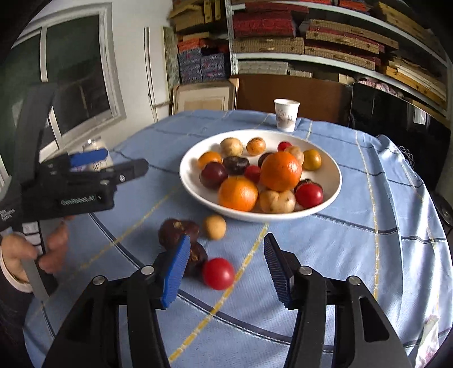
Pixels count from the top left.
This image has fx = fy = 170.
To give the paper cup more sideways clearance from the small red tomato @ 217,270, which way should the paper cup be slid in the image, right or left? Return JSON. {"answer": "right"}
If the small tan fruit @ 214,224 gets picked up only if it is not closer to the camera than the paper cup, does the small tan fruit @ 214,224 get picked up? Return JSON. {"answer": "no"}
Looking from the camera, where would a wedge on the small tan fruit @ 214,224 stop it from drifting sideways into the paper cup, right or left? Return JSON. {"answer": "right"}
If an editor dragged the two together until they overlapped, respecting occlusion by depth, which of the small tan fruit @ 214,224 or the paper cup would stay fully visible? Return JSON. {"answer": "the small tan fruit"}
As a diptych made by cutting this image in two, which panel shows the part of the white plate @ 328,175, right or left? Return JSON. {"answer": "right"}
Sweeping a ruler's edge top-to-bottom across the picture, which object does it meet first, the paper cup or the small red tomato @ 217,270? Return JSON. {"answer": "the paper cup"}
